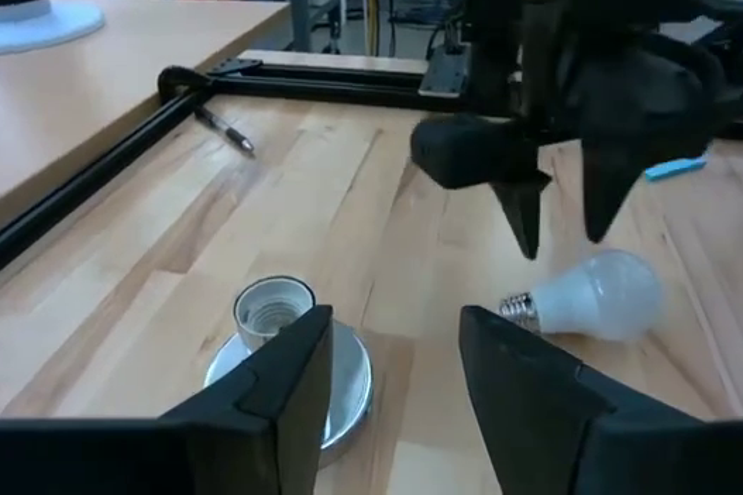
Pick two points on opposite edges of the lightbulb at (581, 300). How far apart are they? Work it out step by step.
Real size ~ 4.3 cm
Edges: (567, 271), (599, 337)
Apparent size = sqrt((599 - 567)**2 + (337 - 271)**2) = 73 px
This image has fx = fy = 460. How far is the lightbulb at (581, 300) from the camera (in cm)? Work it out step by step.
Depth = focal length * real size / apparent size = 460 * 4.3 / 73 = 27.1 cm
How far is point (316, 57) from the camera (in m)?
0.721
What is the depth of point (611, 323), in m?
0.269
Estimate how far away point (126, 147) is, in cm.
47.8
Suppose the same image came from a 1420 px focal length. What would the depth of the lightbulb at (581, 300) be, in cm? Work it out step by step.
Depth = focal length * real size / apparent size = 1420 * 4.3 / 73 = 83.6 cm
